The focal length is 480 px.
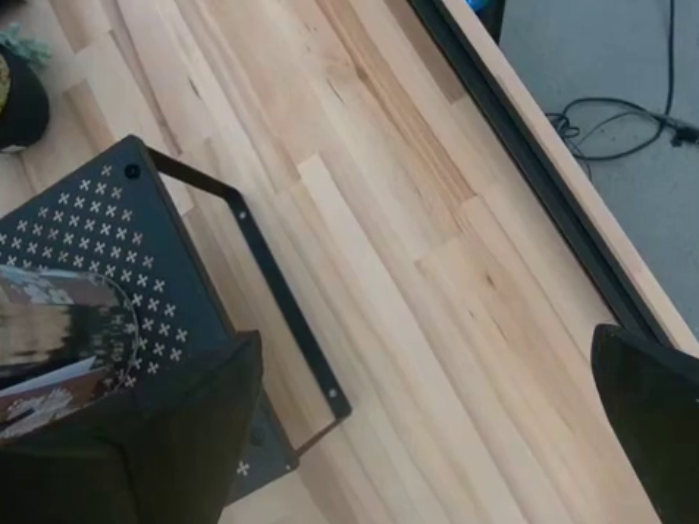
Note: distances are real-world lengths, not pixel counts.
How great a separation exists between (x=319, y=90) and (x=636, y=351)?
384 millimetres

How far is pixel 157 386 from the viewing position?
7.8 centimetres

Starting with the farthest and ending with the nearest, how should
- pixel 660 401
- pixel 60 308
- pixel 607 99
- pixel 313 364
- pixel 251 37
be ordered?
pixel 607 99 → pixel 251 37 → pixel 313 364 → pixel 60 308 → pixel 660 401

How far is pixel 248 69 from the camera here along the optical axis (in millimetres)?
440

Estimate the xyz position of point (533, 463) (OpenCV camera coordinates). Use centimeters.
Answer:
(13.9, 15.1, 34.5)

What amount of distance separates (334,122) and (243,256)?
14.0cm

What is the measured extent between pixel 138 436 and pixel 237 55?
442 millimetres

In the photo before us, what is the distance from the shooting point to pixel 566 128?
117.5 centimetres

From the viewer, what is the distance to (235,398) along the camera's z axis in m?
0.093

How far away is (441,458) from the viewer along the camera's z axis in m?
0.361

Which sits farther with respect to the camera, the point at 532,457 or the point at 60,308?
the point at 532,457

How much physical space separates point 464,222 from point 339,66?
177mm

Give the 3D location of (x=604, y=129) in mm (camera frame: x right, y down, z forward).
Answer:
(646, -335, 1153)

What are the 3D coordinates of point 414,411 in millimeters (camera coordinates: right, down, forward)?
(52, 118, 370)

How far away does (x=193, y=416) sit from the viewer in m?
0.078

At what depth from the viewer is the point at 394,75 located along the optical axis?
406mm

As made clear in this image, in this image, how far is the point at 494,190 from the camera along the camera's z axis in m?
0.375

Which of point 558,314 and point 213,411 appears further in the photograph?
point 558,314

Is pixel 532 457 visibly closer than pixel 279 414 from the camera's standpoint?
Yes

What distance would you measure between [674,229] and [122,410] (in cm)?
131.0

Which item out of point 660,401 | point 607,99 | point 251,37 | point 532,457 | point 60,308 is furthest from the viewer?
point 607,99

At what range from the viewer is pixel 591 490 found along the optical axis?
1.097 feet

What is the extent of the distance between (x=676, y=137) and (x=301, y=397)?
3.899 ft
